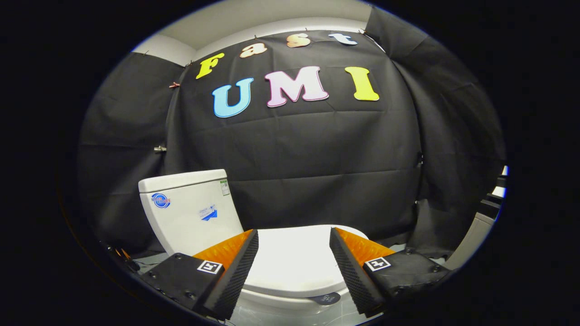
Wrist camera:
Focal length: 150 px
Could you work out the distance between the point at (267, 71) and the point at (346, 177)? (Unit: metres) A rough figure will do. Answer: 0.95 m
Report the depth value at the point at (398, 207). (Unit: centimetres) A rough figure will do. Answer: 72 cm
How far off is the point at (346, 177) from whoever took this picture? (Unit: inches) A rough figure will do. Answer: 30 in
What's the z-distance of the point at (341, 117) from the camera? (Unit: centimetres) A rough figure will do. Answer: 75 cm
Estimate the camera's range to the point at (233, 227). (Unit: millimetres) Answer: 491 mm
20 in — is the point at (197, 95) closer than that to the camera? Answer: nope
